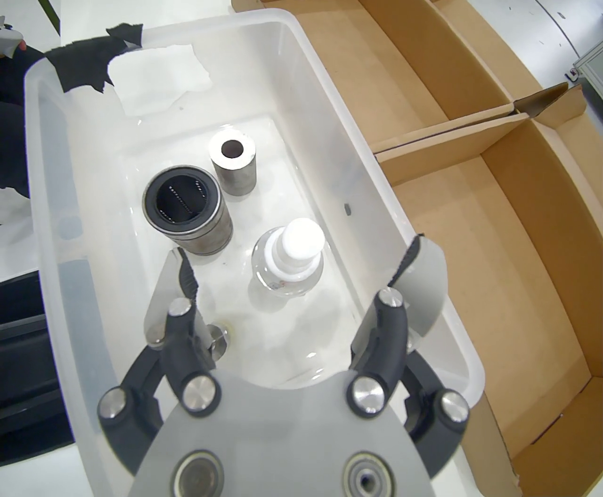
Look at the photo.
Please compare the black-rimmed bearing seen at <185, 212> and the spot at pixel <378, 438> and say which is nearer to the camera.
The spot at pixel <378, 438>
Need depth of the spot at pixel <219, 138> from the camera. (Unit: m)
0.187 m
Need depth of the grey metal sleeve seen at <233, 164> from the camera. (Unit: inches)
7.1 in
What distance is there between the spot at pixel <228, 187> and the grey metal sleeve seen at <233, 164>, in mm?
36 mm
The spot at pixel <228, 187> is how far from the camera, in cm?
21.2 cm
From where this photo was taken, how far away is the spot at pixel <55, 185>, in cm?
13.1 cm
